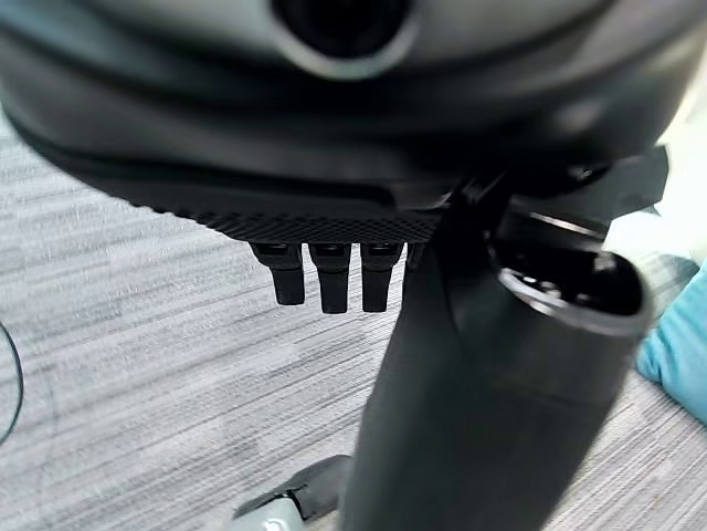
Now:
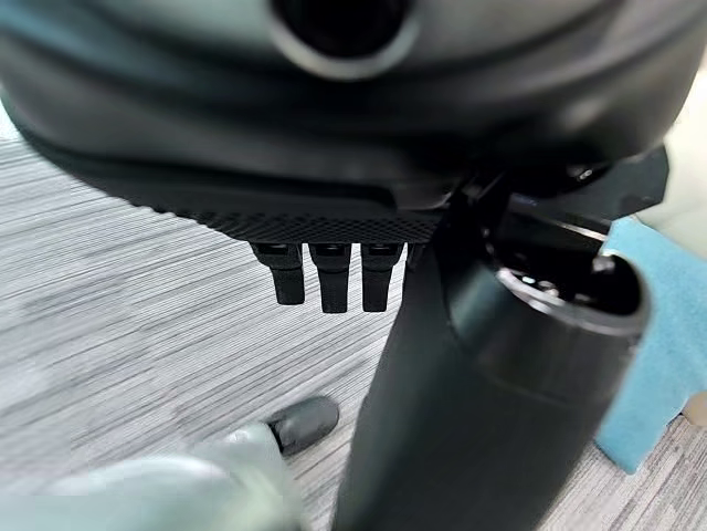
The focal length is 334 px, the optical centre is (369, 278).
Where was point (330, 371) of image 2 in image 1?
hidden
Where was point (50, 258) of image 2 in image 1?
hidden
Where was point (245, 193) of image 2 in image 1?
on the gripper
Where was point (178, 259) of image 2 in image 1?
hidden
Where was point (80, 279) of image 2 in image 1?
hidden
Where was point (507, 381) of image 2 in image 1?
on the gripper
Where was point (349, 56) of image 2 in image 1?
on the gripper
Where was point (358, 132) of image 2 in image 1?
on the gripper
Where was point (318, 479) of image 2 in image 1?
hidden
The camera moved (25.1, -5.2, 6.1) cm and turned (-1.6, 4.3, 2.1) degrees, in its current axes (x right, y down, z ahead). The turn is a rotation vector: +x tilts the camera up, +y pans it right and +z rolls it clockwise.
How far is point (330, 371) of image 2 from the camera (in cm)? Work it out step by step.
Match in image 1: hidden, so can't triangulate
Estimated depth ~ 61.3 cm
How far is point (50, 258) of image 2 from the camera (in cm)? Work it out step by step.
Match in image 1: hidden, so can't triangulate
Estimated depth ~ 56.8 cm
